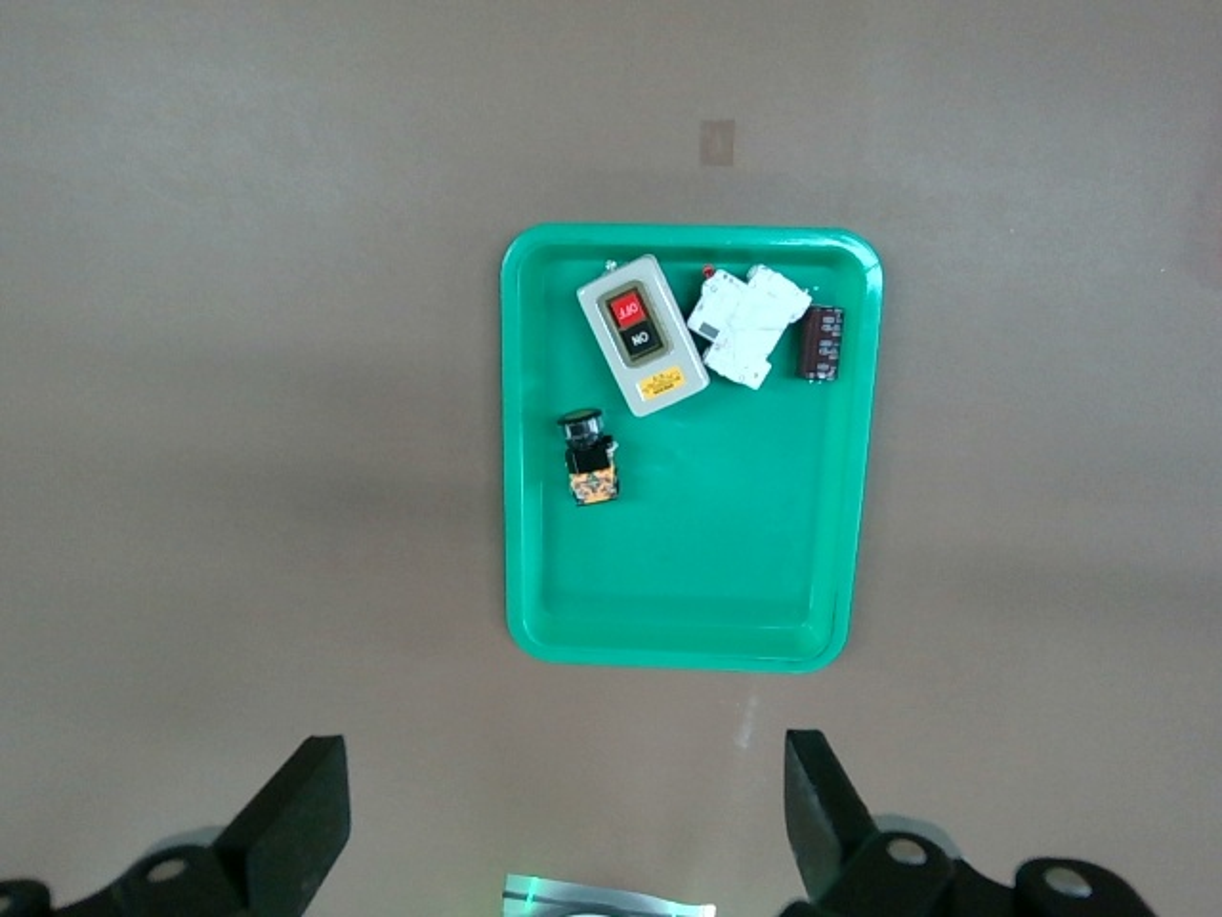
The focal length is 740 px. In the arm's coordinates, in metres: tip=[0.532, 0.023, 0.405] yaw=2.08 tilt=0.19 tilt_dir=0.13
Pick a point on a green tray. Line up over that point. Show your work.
Green tray: pixel (686, 572)
Where the gripper would land: (638, 420)
Error right in the picture ≈ 0.035 m
Error up in the picture ≈ -0.132 m
Picture right, in the arm's axes = (cos(yaw), sin(yaw)) = (cos(2.08), sin(2.08)) = (-0.487, 0.873)
Picture up, in the arm's axes = (-sin(yaw), cos(yaw)) = (-0.873, -0.487)
Move = error right × picture right + error up × picture up = 0.035 × (-0.487, 0.873) + (-0.132) × (-0.873, -0.487) = (0.098, 0.095) m
Goal = tip + move = (0.532, 0.023) + (0.098, 0.095) = (0.630, 0.118) m
Length of the move = √(0.098² + 0.095²) = 0.136 m
Lined up before the move (within 0.02 m)? 0.136 ≥ 0.02, so no
